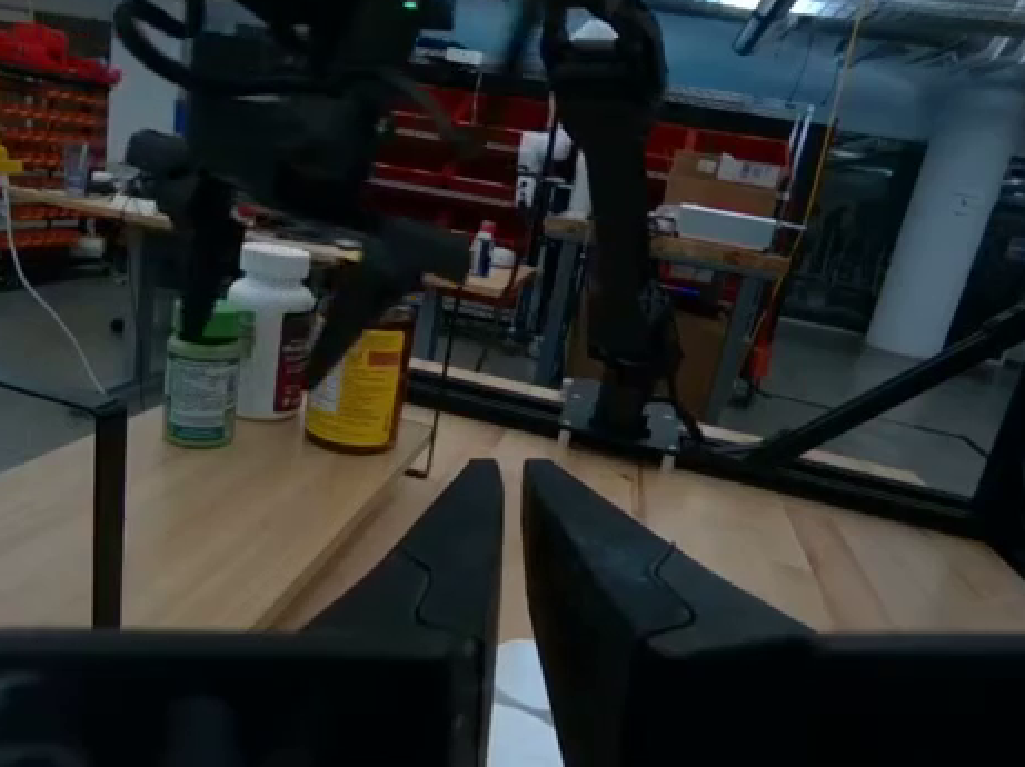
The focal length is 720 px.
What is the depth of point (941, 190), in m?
4.346
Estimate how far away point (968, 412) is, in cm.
410.9
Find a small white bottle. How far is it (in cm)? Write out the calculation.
Pixel: (270, 292)
Endpoints: (271, 245), (271, 419)
Size in pixels = 419 − 245 = 174 px
Actual size ≈ 13.1 cm
Depth = focal length × actual size / size in pixels = 720 × 13.1 / 174 = 54.2 cm
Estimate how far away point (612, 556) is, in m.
0.074
